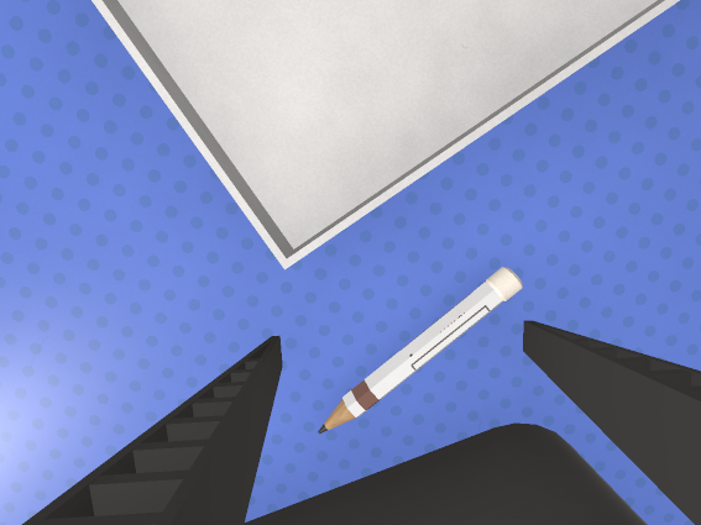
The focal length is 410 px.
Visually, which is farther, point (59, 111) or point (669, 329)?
point (669, 329)

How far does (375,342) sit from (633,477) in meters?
0.12

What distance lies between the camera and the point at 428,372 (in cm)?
15.2

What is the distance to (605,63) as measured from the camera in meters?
0.14

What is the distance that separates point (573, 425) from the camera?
0.16 meters

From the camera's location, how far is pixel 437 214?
0.14 metres

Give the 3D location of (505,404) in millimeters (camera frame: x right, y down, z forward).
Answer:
(58, 54, 156)

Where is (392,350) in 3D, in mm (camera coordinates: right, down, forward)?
(15, 32, 151)

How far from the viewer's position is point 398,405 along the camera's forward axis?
15.4cm

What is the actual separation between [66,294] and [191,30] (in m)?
0.10

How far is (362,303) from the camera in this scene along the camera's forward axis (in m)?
0.15

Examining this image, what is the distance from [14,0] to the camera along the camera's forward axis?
12.8 centimetres

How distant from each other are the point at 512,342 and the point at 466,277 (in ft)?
0.10

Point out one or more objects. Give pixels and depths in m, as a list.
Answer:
- pencil (425, 346): 0.141 m

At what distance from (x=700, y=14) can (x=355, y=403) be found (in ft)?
0.57

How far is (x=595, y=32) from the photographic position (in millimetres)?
134
